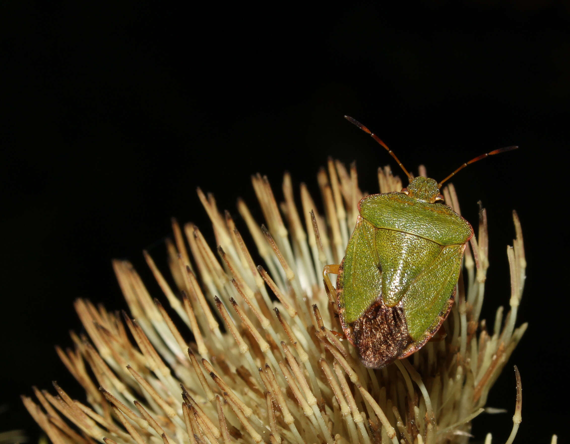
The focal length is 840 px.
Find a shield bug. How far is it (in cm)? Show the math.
Location: (400, 268)
Endpoints: (369, 366), (427, 177)
Size in the image = sqrt((427 - 369)^2 + (366 - 177)^2) = 198 px
Physical size ≈ 1.2 cm
Depth = focal length * physical size / size in the image = 840 * 1.2 / 198 = 5.1 cm
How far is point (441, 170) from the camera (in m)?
0.078
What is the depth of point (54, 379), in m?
0.076
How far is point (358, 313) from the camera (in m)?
0.052
